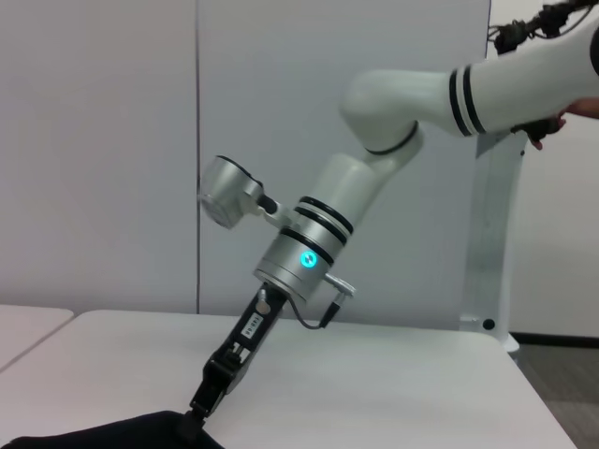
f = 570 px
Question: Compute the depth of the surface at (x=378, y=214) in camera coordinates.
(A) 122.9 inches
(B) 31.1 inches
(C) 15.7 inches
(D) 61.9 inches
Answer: B

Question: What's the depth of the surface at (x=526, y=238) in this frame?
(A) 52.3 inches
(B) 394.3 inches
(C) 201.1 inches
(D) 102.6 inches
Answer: D

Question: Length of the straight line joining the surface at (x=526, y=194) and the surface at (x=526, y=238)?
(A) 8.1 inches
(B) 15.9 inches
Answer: A

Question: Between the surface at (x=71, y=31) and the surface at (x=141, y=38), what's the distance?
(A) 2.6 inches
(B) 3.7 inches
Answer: B

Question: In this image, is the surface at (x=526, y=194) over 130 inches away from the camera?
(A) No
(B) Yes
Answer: A

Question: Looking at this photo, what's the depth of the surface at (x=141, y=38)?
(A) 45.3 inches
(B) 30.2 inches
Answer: B

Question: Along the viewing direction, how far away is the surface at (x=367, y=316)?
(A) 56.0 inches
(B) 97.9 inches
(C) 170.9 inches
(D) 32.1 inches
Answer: D

